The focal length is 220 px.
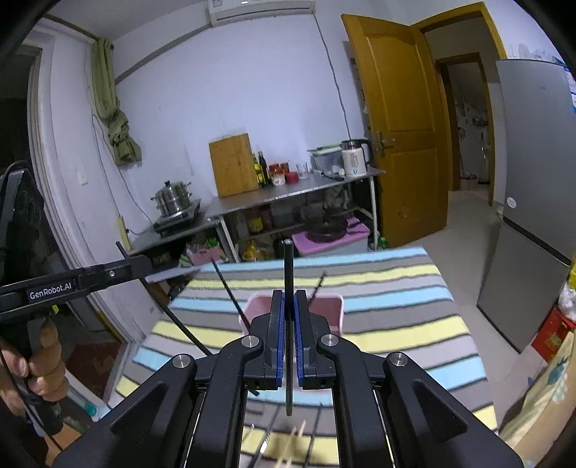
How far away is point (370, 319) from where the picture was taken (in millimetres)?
403

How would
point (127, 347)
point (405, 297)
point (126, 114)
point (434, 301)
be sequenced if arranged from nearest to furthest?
1. point (434, 301)
2. point (405, 297)
3. point (127, 347)
4. point (126, 114)

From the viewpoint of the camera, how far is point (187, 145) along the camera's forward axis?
4.818 ft

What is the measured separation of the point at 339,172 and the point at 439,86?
234.7 cm

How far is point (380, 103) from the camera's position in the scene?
1238 mm

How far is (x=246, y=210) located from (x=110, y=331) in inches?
54.15

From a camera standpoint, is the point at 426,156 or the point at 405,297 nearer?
the point at 405,297

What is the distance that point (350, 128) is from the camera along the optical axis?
1617 millimetres

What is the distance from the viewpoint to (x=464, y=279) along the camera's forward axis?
3.993 feet

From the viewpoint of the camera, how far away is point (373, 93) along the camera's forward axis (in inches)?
47.41

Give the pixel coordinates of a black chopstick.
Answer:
(287, 274)

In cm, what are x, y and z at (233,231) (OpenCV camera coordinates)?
(-39.4, -7.5, 162.5)

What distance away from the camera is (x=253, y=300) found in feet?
1.125

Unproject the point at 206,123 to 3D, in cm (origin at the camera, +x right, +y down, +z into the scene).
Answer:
(-60.4, -89.7, 143.7)

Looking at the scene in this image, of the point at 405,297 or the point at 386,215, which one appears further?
the point at 386,215

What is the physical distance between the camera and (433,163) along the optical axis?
1.498 m

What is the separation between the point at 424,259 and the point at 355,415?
60.9 cm

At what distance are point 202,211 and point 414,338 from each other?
1.451 metres
